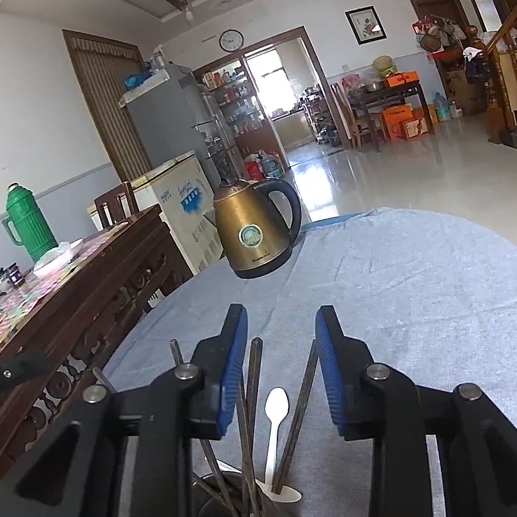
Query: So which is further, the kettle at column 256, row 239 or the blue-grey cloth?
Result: The kettle, it's more distant.
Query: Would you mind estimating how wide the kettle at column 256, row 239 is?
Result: It's about 0.218 m across.
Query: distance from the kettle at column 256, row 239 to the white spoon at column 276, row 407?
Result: Somewhere around 0.411 m.
